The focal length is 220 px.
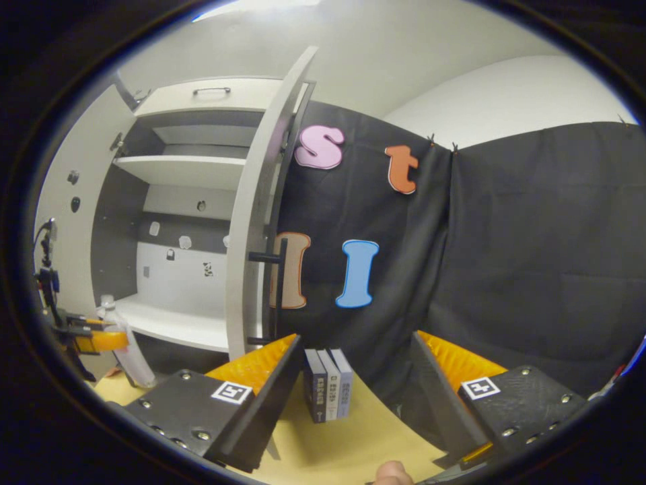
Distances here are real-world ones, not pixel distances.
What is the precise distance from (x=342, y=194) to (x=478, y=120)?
1.026 m

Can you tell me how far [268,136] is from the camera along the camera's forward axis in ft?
0.565

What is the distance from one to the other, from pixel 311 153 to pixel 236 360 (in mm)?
856

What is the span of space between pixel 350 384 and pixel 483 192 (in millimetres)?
974

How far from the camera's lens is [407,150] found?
3.035 feet

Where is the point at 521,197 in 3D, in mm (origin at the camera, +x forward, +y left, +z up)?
(545, -744, 206)

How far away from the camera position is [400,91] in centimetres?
145.0

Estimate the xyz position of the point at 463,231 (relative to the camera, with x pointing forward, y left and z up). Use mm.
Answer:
(801, -608, 59)

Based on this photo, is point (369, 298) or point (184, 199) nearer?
point (184, 199)

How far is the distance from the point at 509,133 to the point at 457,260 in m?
0.830

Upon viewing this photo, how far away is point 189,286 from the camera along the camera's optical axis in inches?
24.45

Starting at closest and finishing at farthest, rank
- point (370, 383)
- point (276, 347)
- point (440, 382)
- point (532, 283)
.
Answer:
point (440, 382) < point (276, 347) < point (532, 283) < point (370, 383)

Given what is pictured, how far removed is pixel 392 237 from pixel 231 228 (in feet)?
2.667

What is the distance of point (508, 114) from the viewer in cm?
62.7

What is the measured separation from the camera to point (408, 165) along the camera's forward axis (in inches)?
36.23

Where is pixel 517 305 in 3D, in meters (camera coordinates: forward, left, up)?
(0.480, -0.650, -0.245)

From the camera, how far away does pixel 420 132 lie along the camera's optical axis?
134.9cm

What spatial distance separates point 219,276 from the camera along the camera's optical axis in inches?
25.72

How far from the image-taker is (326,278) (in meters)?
0.813

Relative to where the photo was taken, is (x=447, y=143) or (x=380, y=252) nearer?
(x=380, y=252)

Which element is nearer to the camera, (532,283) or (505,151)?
(532,283)

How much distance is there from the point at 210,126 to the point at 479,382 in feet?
2.370

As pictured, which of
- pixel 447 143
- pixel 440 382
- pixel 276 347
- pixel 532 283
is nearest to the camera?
pixel 440 382
